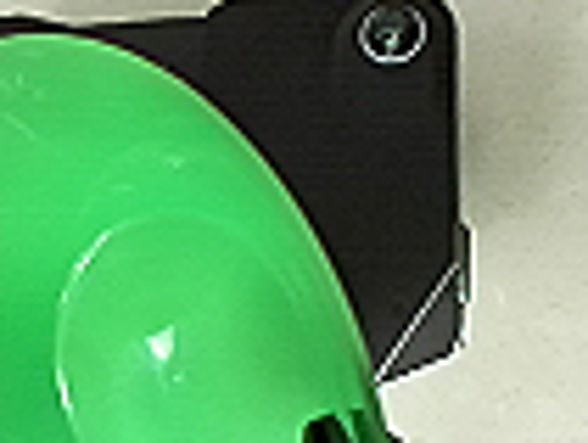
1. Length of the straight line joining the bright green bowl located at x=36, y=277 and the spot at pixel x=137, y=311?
4.0 cm
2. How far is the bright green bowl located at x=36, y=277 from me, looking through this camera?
17.3 cm
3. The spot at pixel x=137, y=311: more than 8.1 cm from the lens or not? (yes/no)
Yes
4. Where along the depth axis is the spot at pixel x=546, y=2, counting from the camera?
59.9 cm
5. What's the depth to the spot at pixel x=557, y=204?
66.3 cm
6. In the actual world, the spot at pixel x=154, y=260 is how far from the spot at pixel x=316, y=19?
34.2 cm
